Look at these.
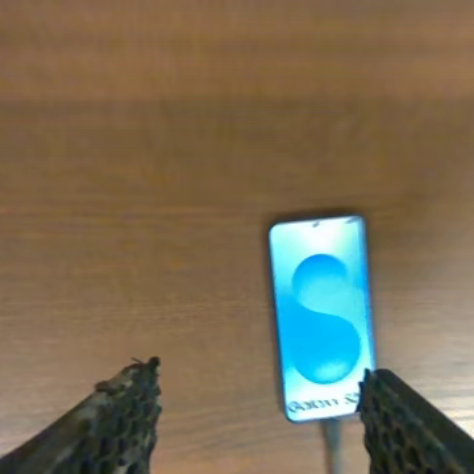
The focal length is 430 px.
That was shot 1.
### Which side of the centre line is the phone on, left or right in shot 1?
right

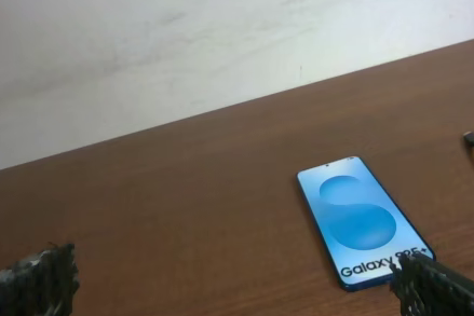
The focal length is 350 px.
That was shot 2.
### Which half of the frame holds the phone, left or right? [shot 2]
right

